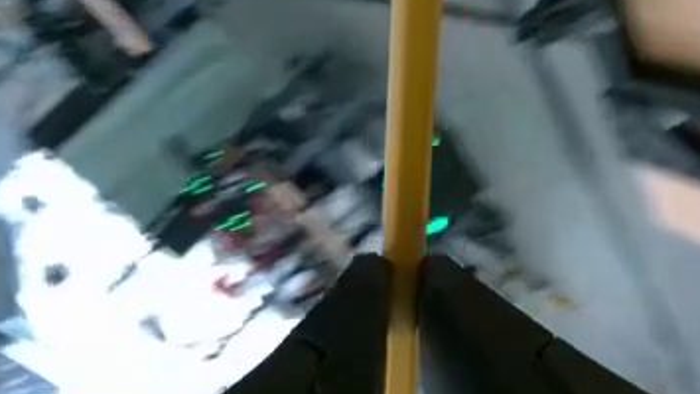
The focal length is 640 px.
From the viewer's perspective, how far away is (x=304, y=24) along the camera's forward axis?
11.697ft

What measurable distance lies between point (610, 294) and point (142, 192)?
2585 millimetres

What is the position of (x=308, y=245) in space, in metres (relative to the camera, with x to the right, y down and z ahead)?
(-0.259, 0.296, 3.984)

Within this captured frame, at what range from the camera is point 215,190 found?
3722 millimetres

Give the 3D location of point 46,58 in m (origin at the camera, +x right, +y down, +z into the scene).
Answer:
(-1.591, -0.729, 3.292)

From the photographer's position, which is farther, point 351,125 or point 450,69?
point 351,125

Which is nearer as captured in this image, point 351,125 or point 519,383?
point 519,383

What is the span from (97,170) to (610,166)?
270.0cm

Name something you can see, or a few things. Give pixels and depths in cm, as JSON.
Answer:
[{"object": "thin yellow pencil", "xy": [409, 52], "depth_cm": 8.3}, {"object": "shaft", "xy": [397, 237], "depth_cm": 9.6}]

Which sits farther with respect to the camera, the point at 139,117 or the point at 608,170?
the point at 139,117

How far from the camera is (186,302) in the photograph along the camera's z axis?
394.9 cm

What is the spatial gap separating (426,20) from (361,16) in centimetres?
295.8

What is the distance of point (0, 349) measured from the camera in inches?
148.88

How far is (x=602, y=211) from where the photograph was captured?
99.31 inches

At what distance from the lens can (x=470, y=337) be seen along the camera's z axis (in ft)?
0.248

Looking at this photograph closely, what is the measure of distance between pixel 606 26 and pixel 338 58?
3.377 meters

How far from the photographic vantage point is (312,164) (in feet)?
11.787

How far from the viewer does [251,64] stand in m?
3.649
